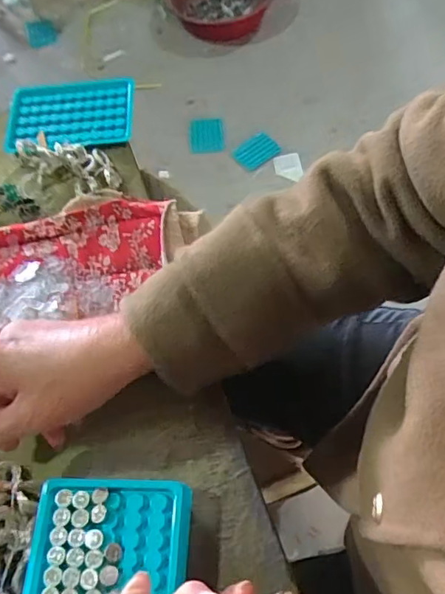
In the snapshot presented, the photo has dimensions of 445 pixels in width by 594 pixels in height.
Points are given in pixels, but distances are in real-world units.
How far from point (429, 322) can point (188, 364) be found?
144mm

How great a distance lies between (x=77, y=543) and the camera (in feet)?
1.041

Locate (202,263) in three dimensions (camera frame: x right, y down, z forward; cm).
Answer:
(-1.2, -2.0, 30.1)

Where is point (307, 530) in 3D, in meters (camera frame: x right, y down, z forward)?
(0.165, 0.455, 0.965)

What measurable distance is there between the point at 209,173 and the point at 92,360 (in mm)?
1208

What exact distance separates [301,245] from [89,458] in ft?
0.718

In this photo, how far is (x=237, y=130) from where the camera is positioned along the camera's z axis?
1.475 metres

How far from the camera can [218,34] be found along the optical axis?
5.674ft

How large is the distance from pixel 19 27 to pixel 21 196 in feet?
5.297

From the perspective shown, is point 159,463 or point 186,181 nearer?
point 159,463

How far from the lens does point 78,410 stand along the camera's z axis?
1.021 ft

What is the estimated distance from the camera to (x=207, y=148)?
147.2 centimetres

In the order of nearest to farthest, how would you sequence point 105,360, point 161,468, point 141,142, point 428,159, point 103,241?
point 428,159 < point 105,360 < point 161,468 < point 103,241 < point 141,142

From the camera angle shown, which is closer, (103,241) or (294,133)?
(103,241)

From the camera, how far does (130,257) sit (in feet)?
1.435

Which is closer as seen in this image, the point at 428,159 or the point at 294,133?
the point at 428,159

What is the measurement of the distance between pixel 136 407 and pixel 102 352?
10.9 centimetres

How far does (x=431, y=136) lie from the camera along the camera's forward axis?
0.270m

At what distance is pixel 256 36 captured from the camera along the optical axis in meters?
1.799

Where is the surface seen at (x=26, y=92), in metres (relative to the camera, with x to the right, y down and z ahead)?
(-0.206, -0.215, 0.559)

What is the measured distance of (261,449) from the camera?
0.851 metres

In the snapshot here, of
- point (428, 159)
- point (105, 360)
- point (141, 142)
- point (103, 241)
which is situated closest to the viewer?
point (428, 159)

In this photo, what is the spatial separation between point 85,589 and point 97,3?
2.149 metres
